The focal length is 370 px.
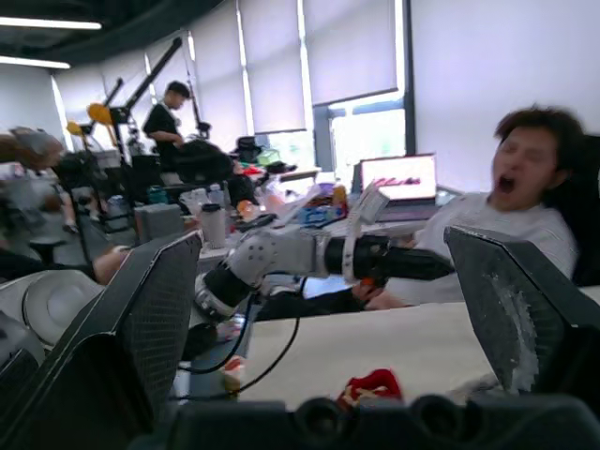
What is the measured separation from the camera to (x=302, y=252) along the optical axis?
45.8 centimetres

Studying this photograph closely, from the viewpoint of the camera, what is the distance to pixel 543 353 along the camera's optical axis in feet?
0.20

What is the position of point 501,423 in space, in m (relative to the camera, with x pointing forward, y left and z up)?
(0.048, -0.026, -0.026)

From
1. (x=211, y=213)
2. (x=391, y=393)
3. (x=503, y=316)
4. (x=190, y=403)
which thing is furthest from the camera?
(x=211, y=213)

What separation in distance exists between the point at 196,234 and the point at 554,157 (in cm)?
101.0

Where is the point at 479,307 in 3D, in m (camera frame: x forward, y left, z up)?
(0.085, -0.041, -0.019)

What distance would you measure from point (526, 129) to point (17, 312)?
1.03 m

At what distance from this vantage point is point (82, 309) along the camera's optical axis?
0.211 feet

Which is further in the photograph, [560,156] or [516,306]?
[560,156]

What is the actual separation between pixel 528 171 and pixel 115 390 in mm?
1028

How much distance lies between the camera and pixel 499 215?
0.94 m

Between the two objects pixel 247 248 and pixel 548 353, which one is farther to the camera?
pixel 247 248

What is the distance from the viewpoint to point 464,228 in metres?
0.10

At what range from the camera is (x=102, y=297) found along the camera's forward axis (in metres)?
0.07

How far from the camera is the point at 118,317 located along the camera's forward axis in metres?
0.06

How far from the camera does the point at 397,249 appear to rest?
42.3 cm

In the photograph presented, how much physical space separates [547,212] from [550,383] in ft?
3.25

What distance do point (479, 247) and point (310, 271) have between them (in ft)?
1.25

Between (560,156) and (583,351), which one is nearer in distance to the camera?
(583,351)

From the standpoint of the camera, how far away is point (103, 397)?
0.06 m

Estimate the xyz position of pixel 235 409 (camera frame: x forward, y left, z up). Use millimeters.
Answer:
(49, 9, -25)

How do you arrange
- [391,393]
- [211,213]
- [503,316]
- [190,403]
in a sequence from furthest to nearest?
[211,213] > [391,393] > [503,316] > [190,403]

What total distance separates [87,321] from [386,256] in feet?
1.25
